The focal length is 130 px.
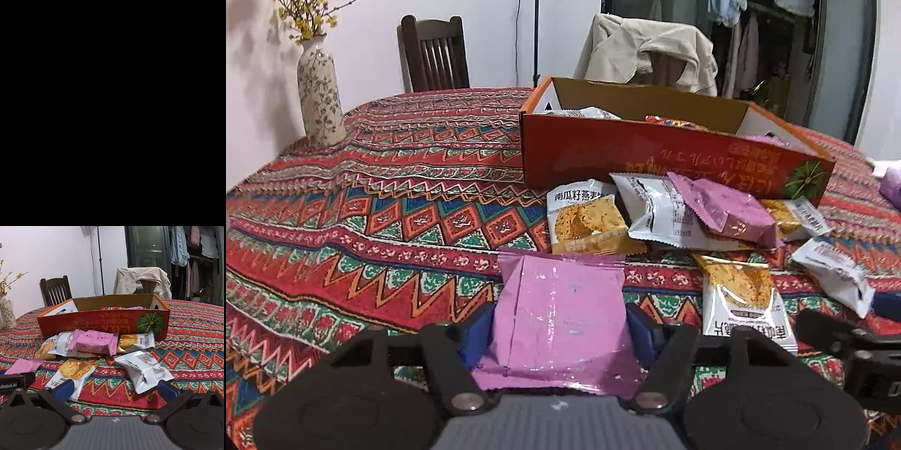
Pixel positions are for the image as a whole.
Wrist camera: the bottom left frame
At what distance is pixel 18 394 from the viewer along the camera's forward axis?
0.065 metres

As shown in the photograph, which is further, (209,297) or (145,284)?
(209,297)

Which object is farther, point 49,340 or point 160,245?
point 160,245

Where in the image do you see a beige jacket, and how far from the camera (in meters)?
[142, 277], 1.109 meters

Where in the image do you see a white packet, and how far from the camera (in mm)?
(145, 369), 167 mm

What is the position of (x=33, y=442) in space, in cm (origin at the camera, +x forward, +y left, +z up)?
(3.0, 3.2, -3.9)

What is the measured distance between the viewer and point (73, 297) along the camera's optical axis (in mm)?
1388

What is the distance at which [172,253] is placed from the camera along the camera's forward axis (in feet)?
6.306

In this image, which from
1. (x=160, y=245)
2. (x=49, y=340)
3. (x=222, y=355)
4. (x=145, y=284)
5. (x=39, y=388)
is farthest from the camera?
(x=160, y=245)

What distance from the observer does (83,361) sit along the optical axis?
222 millimetres

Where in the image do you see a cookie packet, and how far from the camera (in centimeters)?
(73, 372), 18.7 centimeters

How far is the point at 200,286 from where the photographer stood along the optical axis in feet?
9.032

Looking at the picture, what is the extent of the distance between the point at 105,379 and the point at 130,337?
11.0 centimetres

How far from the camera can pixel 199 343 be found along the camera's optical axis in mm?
245

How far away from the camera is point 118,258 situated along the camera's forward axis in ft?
5.494

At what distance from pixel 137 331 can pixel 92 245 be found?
73.37 inches

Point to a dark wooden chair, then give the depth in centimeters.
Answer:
(56,289), 103.8 centimeters

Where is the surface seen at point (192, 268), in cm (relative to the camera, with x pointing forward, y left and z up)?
(237.4, -196.8, 180.1)

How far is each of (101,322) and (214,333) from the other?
318 millimetres

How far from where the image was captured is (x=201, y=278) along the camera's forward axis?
263.3 cm

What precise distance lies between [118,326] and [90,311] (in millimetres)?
69
